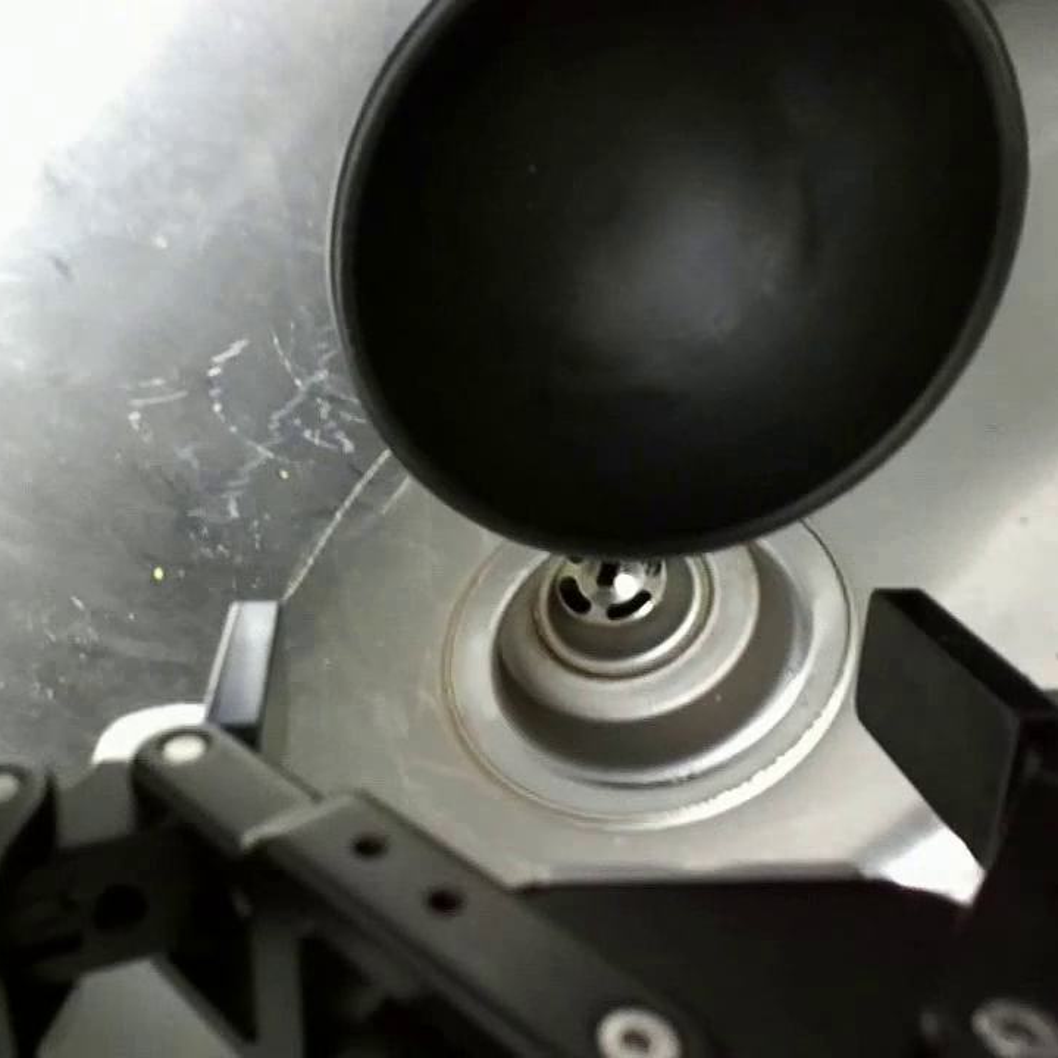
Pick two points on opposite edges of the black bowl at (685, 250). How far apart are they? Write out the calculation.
Physical span ≈ 12.3 cm
Edge pixels: (332, 280), (1005, 280)
Span in the image = 1005 - 332 = 673 px
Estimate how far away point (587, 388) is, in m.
0.236
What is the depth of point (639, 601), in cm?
32.0
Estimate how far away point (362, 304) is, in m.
0.195
